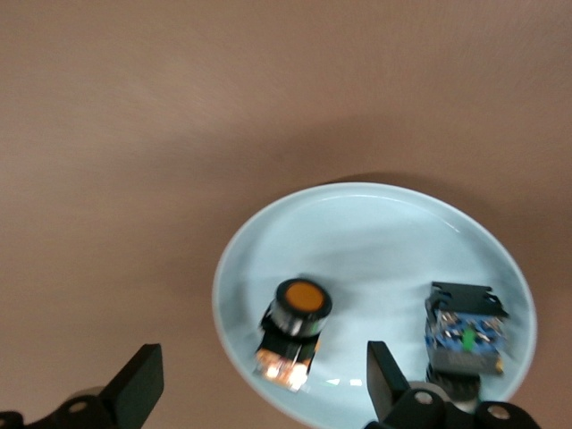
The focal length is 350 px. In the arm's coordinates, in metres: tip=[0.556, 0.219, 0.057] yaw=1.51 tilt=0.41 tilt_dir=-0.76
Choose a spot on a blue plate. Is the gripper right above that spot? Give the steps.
Blue plate: at (376, 227)
Where the gripper would land: (290, 296)
Gap right in the image ≈ 0.045 m
Gap up in the image ≈ 0.039 m
Image right, in the arm's axes = (cos(yaw), sin(yaw)) = (cos(1.51), sin(1.51)) = (0.061, 0.998)
Image up, in the arm's axes = (-sin(yaw), cos(yaw)) = (-0.998, 0.061)
Move = gap right × image right + gap up × image up = 0.045 × (0.061, 0.998) + 0.039 × (-0.998, 0.061) = (-0.036, 0.047) m
Goal = tip + move = (0.556, 0.219) + (-0.036, 0.047) = (0.520, 0.266) m
Length of the move = √((-0.036)² + 0.047²) = 0.059 m
Lined up (within 0.02 m)? 0.059 ≥ 0.02, so no
